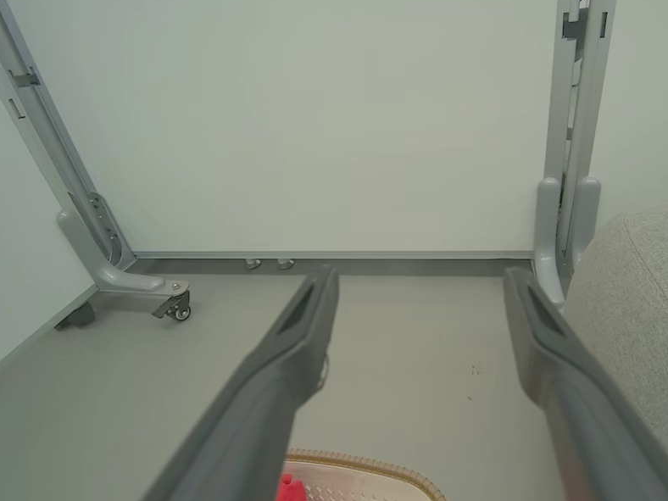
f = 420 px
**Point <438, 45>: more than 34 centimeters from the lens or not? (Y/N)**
Y.

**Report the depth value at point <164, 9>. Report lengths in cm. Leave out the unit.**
78.4

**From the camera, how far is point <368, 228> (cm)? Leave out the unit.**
89.3

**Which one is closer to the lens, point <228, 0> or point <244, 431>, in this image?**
point <244, 431>

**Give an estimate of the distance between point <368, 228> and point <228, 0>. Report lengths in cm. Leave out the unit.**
46.8

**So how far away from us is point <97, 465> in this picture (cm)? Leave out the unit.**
70.7

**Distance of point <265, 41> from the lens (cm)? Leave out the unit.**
76.1

